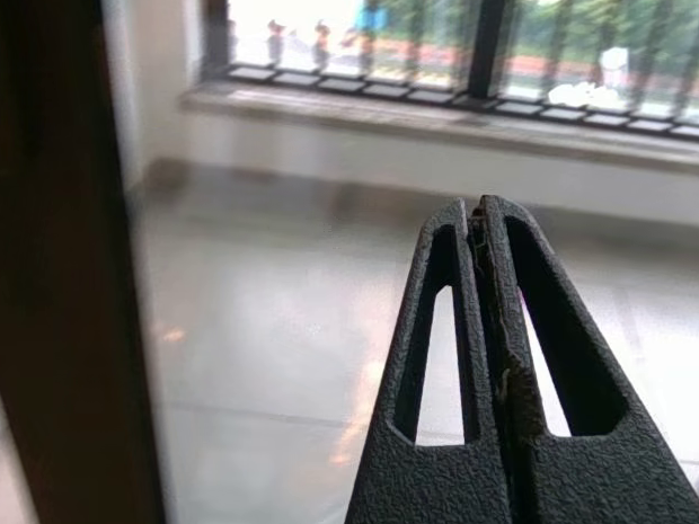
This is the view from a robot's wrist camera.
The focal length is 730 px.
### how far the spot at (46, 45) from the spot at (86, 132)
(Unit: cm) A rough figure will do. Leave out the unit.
4

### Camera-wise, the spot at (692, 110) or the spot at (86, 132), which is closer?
spot at (86, 132)

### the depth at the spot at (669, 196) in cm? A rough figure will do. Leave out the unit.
204

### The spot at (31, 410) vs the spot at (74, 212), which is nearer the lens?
spot at (74, 212)

